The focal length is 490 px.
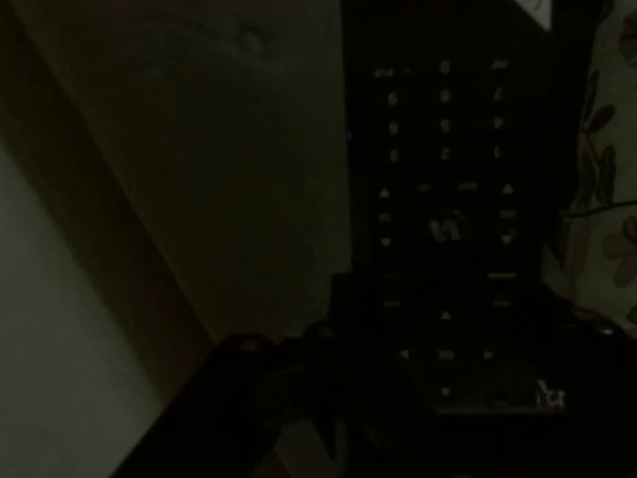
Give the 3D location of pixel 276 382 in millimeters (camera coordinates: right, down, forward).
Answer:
(-9, 32, 109)

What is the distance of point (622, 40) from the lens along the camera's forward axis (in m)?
0.323

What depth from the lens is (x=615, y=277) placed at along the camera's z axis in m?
0.319

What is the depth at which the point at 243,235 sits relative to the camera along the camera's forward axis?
0.313 m

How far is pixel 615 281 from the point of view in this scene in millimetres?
319

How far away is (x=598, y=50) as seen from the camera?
34.1cm

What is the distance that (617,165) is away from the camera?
0.325 meters

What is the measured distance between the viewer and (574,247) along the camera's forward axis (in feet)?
1.195

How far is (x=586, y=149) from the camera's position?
13.85 inches

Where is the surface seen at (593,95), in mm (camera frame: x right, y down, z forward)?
(200, -105, 344)

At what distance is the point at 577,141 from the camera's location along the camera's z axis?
1.197 feet
